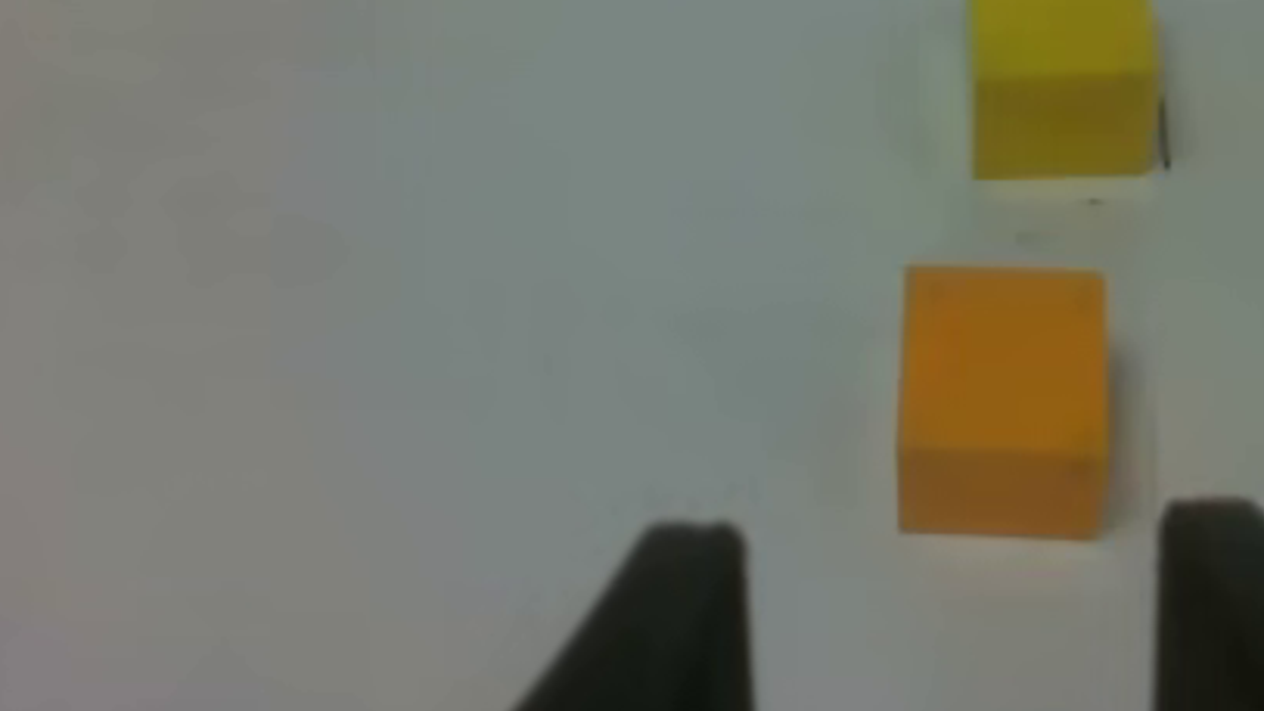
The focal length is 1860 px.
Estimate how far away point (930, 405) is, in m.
0.36
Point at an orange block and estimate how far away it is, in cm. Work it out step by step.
Position in the image: (1001, 346)
Edges: (1000, 533), (1008, 272)
Apparent size = √((1008 − 1000)² + (533 − 272)²) = 261 px
Physical size ≈ 5.3 cm
Distance = focal length × physical size ÷ apparent size = 1860 × 5.3 ÷ 261 = 37.8 cm
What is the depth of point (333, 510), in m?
0.39
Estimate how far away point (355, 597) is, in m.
0.38
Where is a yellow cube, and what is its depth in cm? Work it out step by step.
Position in the image: (1063, 35)
Edges: (969, 61), (1156, 54)
Apparent size = √((1156 − 969)² + (61 − 54)²) = 187 px
Physical size ≈ 4.1 cm
Distance = focal length × physical size ÷ apparent size = 1860 × 4.1 ÷ 187 = 40.8 cm
